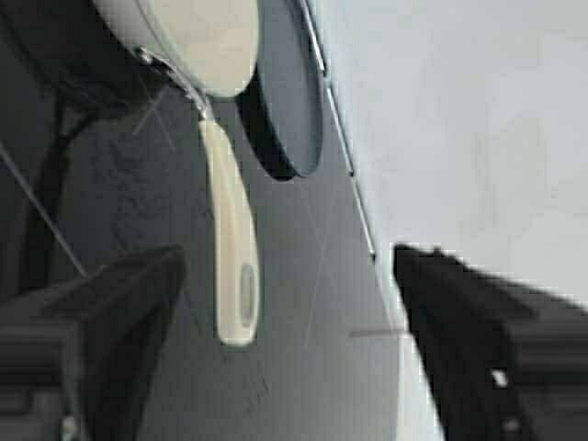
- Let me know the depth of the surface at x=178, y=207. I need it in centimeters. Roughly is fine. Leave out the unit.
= 32
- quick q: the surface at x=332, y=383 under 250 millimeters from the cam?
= no
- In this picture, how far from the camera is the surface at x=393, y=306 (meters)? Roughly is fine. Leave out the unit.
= 0.96
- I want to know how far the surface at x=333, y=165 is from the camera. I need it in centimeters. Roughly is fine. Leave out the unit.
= 71
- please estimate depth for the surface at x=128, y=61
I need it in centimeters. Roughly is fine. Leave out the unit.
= 30
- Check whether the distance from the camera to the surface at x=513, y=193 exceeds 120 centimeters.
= no
